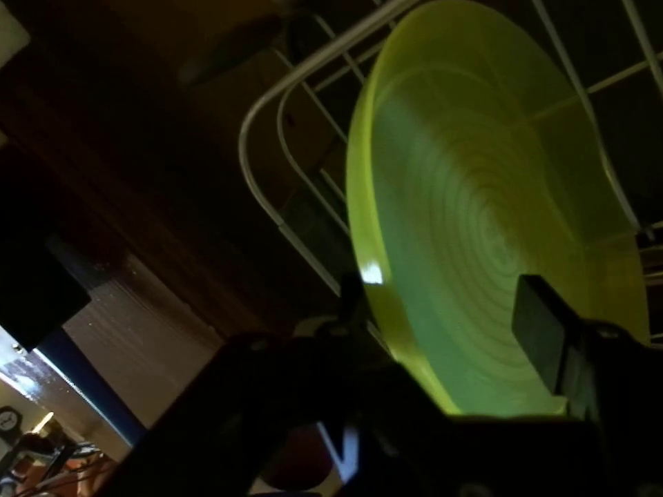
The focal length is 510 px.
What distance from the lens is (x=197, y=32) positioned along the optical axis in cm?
33.9

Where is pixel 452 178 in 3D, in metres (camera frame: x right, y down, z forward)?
(0.048, -0.028, 0.202)

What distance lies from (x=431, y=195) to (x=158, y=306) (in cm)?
16.8

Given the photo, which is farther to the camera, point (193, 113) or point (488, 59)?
point (193, 113)

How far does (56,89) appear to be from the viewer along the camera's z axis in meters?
0.235

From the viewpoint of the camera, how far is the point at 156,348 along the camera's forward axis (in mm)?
307

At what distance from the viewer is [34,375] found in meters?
0.385

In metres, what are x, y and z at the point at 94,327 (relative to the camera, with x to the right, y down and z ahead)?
(-0.144, 0.048, 0.313)

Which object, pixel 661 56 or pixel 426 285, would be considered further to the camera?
pixel 661 56

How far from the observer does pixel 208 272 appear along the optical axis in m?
0.269

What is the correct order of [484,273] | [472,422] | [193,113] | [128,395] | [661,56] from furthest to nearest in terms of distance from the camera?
[193,113] > [128,395] > [661,56] > [484,273] > [472,422]

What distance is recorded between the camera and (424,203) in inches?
7.34

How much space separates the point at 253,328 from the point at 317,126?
0.122m

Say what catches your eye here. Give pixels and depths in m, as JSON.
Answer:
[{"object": "lime-green plate", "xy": [473, 207], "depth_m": 0.206}]

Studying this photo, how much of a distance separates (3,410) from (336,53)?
1.195 meters

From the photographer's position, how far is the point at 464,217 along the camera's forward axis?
201 mm

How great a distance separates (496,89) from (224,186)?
0.240m

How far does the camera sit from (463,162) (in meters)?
0.208
